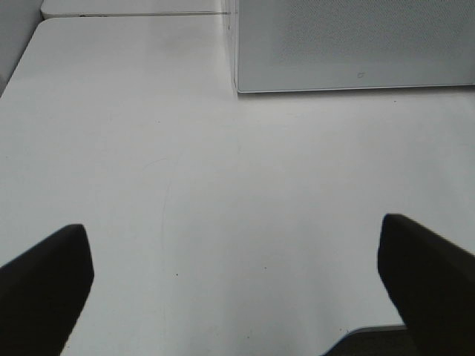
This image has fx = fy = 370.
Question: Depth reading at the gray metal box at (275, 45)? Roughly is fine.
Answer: I'd estimate 486 mm.

